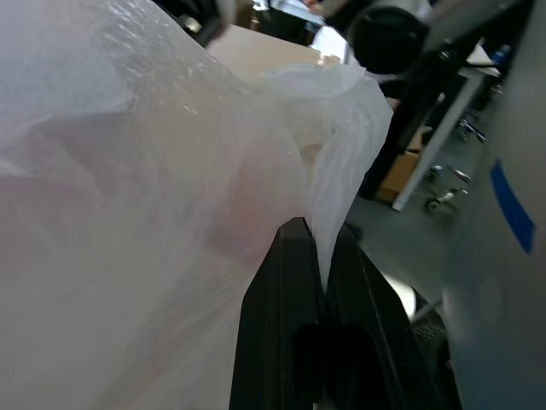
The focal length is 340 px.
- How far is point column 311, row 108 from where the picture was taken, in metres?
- Around 0.109 meters.
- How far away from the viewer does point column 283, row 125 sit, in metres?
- Around 0.113 meters.
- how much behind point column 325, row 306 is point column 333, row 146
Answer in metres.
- Around 0.027 meters.
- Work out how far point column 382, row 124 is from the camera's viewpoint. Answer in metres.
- Around 0.098 meters.
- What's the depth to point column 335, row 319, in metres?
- Around 0.060 meters.
